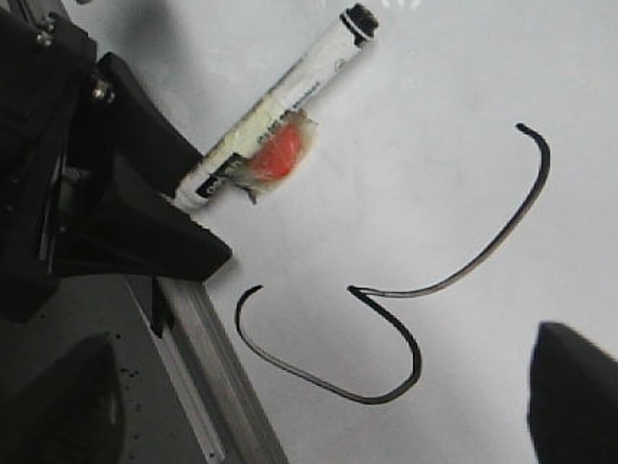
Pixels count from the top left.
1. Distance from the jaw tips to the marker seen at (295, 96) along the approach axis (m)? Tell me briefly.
Estimated 0.188 metres.
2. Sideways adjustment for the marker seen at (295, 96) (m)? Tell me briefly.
0.012 metres to the left.
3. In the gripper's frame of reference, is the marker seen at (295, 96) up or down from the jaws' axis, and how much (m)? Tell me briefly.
Target offset 0.004 metres up.
